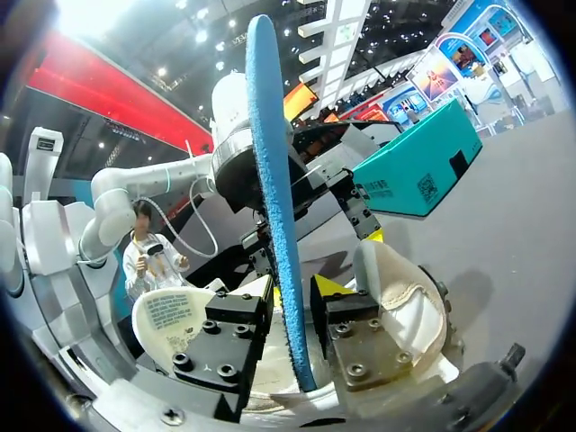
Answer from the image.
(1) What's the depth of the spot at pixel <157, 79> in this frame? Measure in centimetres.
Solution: 328.2
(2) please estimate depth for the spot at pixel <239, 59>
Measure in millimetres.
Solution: 4184
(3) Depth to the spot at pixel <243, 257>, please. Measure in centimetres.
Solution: 261.5
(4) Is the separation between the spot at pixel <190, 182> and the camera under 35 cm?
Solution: No
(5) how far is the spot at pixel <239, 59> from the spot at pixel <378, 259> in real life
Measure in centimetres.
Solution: 614.9
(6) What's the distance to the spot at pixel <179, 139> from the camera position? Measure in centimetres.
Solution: 499.4
